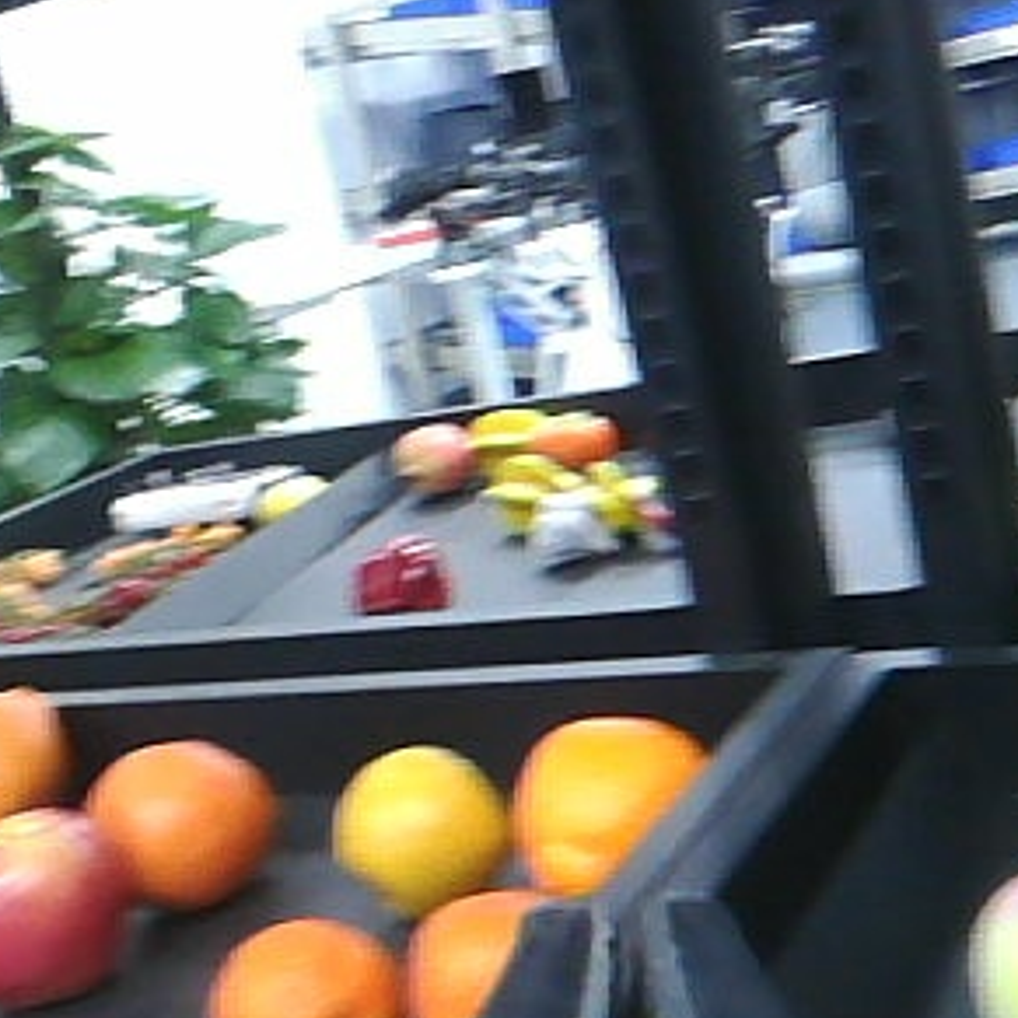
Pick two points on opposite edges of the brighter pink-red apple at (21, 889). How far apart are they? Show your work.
Physical size ≈ 9.1 cm
Opposite edges: (4, 820), (49, 1000)
Size in the image = √((49 - 4)² + (1000 - 820)²) = 186 px
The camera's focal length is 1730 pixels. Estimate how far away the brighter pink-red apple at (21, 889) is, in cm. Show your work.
Depth = focal length × physical size / size in the image = 1730 × 9.1 / 186 = 84.6 cm
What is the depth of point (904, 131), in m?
0.80
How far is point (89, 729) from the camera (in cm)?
112.4
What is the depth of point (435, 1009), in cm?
67.9
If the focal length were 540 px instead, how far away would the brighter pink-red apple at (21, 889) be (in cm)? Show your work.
Depth = focal length × physical size / size in the image = 540 × 9.1 / 186 = 26.4 cm
